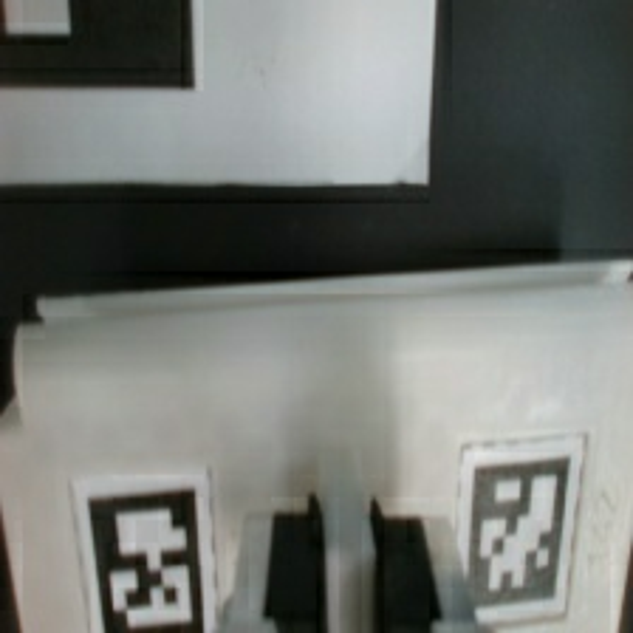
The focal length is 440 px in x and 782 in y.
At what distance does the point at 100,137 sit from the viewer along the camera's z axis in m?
0.09

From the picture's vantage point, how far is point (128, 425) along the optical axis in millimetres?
99

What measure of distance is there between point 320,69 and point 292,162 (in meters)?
0.01

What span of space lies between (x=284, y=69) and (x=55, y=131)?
1.86 inches

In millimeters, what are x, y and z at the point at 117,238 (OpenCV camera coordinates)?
(-44, -9, 96)

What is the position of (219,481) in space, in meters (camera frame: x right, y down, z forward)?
(-0.024, 0.022, 0.104)

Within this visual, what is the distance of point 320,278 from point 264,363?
0.055ft

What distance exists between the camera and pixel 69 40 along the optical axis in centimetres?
8.9

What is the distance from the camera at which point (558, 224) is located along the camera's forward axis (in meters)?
0.10

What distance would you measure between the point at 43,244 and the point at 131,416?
2.7 centimetres

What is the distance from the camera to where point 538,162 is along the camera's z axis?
0.333 ft

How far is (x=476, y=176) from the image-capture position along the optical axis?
3.97 inches

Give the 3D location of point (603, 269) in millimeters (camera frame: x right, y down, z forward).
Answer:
(67, -6, 106)

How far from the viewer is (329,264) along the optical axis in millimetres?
101

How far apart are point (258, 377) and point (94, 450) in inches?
1.47

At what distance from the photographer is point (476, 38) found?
0.10 m

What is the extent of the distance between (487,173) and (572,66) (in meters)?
0.02

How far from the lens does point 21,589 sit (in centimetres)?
10.4
